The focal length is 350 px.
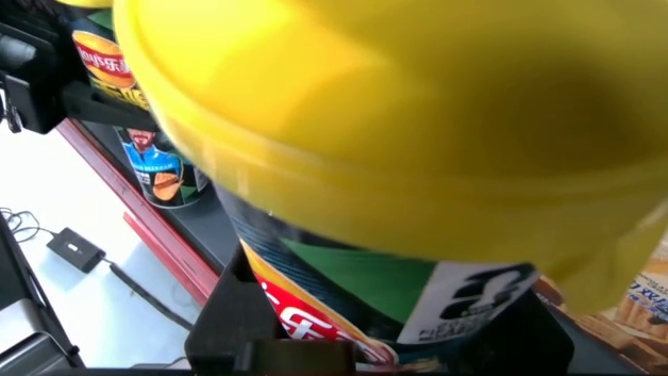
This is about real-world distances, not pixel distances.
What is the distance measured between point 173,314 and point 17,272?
2.799 ft

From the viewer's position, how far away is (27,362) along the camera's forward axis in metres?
0.376

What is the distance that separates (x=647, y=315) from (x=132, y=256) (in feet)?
4.770

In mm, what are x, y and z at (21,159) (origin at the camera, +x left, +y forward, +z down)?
(1383, 1527, -127)

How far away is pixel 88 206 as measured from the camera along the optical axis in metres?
1.411

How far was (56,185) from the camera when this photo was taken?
57.36 inches

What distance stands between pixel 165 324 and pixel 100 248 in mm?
412

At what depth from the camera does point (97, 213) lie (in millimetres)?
1391

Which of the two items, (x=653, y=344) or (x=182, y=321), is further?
(x=182, y=321)

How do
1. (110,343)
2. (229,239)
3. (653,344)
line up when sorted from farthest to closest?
1. (110,343)
2. (229,239)
3. (653,344)

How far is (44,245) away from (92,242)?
0.180 metres

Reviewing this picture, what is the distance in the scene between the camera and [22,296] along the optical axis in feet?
1.327

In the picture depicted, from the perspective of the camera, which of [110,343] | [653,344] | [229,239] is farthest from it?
[110,343]

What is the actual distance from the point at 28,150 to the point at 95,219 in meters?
0.540

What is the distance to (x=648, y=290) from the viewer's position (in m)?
0.227

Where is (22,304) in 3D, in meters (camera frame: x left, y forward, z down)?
(0.357, 0.396, 0.133)

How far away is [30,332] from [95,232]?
3.753 feet

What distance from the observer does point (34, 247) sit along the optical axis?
4.316ft

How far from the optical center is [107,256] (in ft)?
4.269

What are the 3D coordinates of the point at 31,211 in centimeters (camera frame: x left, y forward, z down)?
(122.6, 139.6, 9.5)

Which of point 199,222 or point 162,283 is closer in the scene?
point 199,222

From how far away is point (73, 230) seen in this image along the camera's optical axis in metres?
1.344
